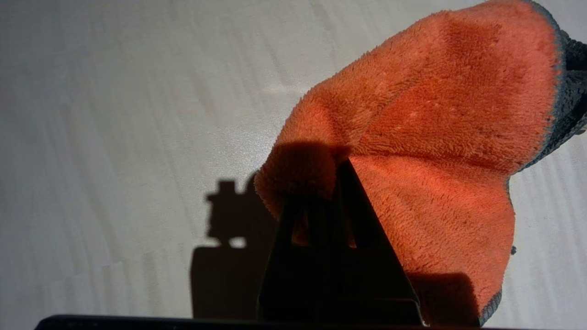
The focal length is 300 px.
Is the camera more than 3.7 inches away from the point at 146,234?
Yep.
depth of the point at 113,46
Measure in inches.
About 7.1 inches.
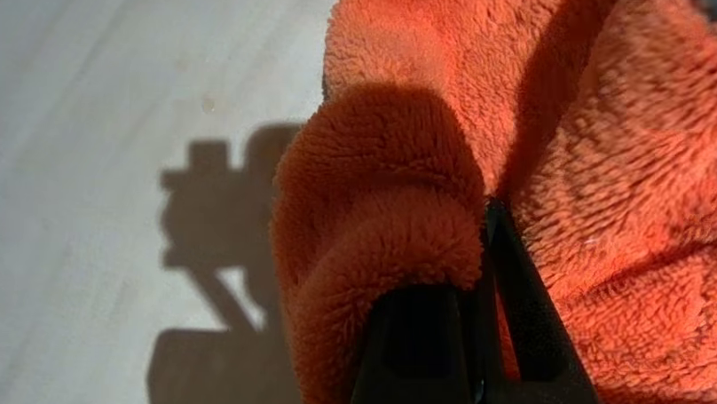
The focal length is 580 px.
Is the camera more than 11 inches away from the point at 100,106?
Nope.
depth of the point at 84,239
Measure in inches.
About 6.1 inches.
